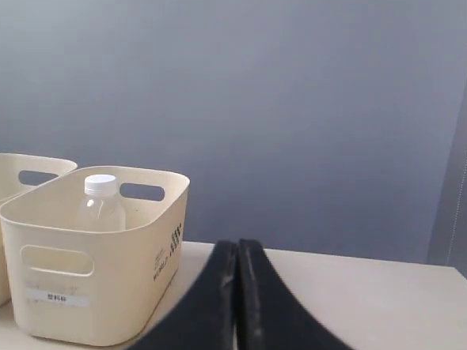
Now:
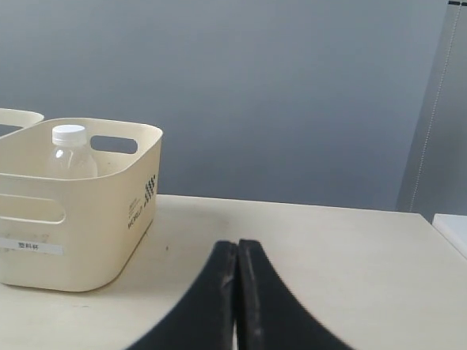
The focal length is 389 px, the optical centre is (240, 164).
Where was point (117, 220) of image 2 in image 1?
[143, 272]
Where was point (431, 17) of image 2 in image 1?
[456, 66]
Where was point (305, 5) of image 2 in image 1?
[329, 56]
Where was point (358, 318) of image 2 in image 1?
out of view
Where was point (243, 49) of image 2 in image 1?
[268, 97]
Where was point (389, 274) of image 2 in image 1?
[423, 334]
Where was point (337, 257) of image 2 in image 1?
[367, 314]
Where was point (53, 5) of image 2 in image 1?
[90, 59]
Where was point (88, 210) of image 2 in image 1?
[115, 263]
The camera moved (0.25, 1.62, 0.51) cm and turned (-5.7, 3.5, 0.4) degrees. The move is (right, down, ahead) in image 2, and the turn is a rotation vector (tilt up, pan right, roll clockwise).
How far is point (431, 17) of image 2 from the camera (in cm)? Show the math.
In image 1: (456, 66)
Lens distortion: small
With the camera's turn undone = (456, 66) rotated by (5.7, -3.5, -0.4) degrees = (431, 26)
Disparity in y = 26 - 17 = 9 px, too small to triangulate
Depth: about 87.2 cm
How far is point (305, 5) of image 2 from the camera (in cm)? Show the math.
In image 1: (329, 56)
Lens distortion: small
With the camera's turn undone = (329, 56) rotated by (5.7, -3.5, -0.4) degrees = (306, 14)
Disparity in y = 14 - 5 = 9 px, too small to triangulate
Depth: about 85.7 cm
